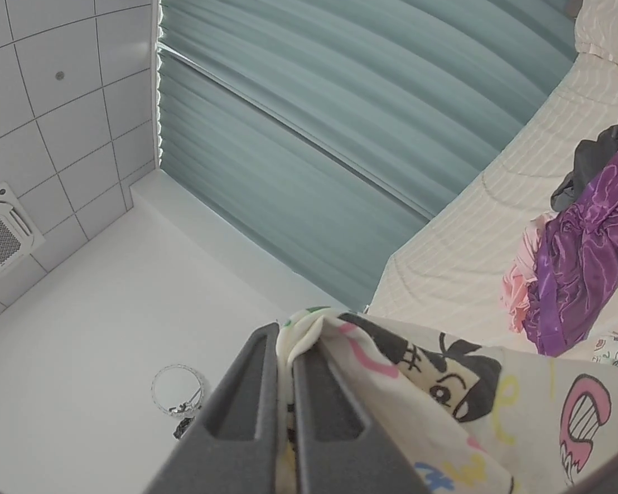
Input: how far away is the surface at (37, 50) from the surface at (109, 130)
Output: 1.09 meters
Input: Give the depth of the surface at (514, 308) relative to the camera.
Output: 0.60 meters
Input: Where along the depth axis is the surface at (109, 130), counting from the camera?
Output: 2.12 meters
Input: Which of the surface at (228, 351) and the surface at (472, 105) is at the greater distance from the camera?
Output: the surface at (228, 351)
Input: Where along the depth axis is the surface at (78, 198), counting from the camera?
Output: 2.32 meters
